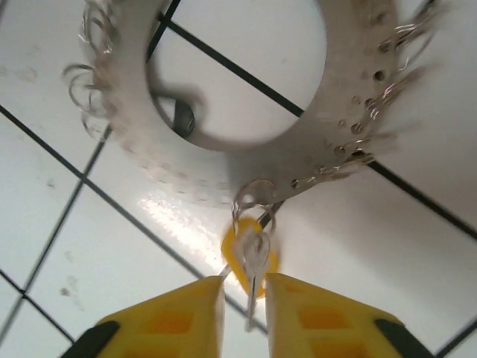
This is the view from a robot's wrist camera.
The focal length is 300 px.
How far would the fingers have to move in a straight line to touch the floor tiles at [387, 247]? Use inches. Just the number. 3.0
